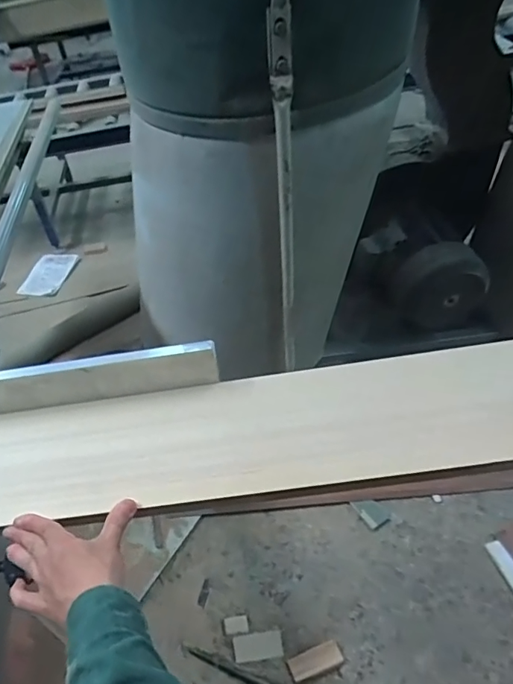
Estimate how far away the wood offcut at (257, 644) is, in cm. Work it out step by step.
Endpoints: (233, 650), (282, 642)
Physical size ≈ 11.9 cm
Size in the image = sqrt((282 - 233)^2 + (650 - 642)^2) = 50 px
Focal length ≈ 490 px
Depth = focal length * physical size / size in the image = 490 * 11.9 / 50 = 116.6 cm
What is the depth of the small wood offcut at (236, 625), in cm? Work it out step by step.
Endpoints: (223, 627), (248, 623)
Physical size ≈ 6.4 cm
Size in the image = sqrt((248 - 223)^2 + (627 - 623)^2) = 25 px
Depth = focal length * physical size / size in the image = 490 * 6.4 / 25 = 125.4 cm
